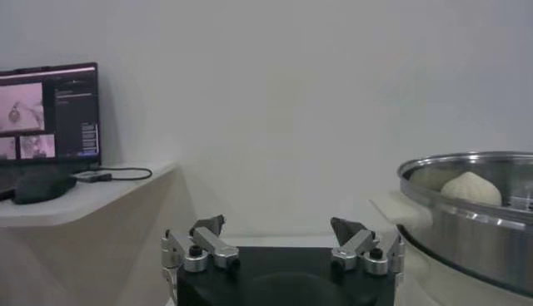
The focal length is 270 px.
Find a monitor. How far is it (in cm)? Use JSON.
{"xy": [48, 95], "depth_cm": 69.3}
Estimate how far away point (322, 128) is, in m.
0.645
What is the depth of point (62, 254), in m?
0.800
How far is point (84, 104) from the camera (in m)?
0.678
